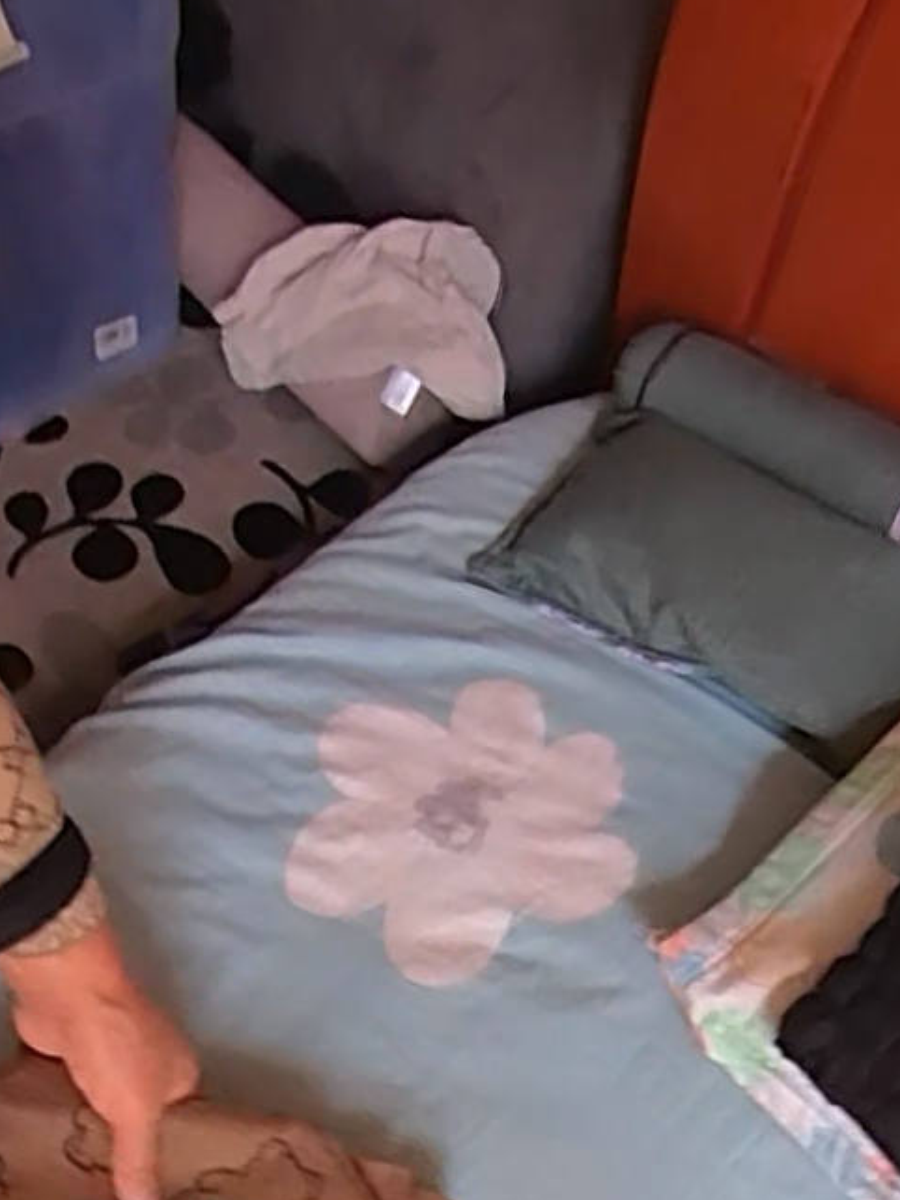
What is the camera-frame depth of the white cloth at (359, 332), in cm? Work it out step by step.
Opposite edges: (213, 313), (502, 352)
Actual size across the view ≈ 22.6 cm
Size in the image = √((502 − 213)² + (352 − 313)²) = 292 px
Focal length ≈ 1190 px
Depth = focal length × actual size / size in the image = 1190 × 22.6 / 292 = 92.1 cm
